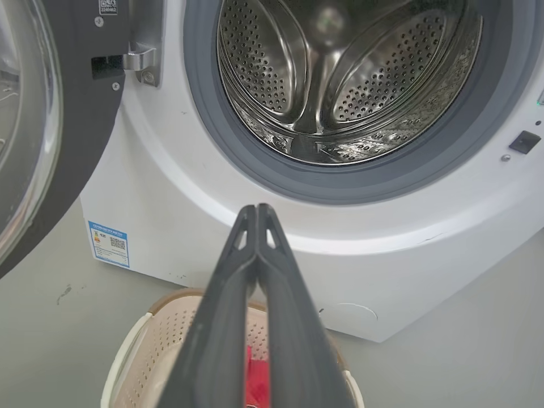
> please estimate depth for the spot at <425, 134>
(in cm) Number only.
37.2
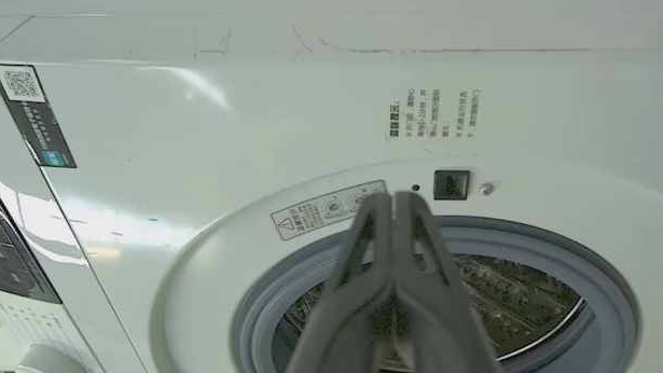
> please estimate depth for the spot at <247, 150>
(in cm) Number only.
30.6
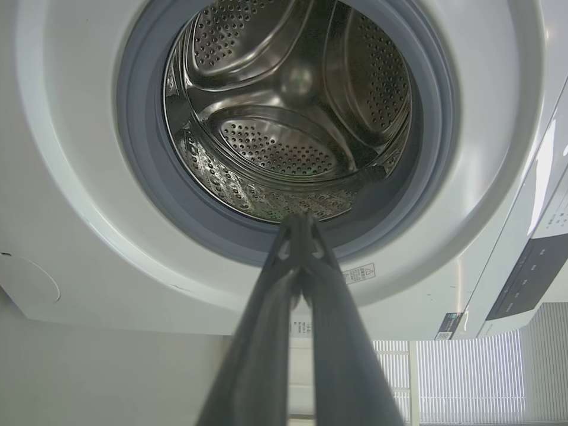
> please estimate depth for the spot at <89, 241>
(in cm) Number only.
38.7
